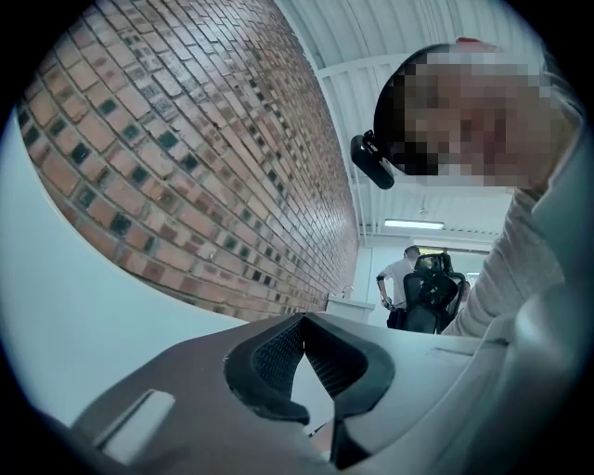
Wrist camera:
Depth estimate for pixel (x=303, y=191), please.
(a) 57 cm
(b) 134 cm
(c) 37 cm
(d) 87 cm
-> d
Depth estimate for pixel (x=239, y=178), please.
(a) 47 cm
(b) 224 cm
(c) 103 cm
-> a
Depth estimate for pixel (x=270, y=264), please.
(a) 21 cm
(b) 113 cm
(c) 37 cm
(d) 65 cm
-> d
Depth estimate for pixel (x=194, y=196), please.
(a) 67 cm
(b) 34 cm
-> b
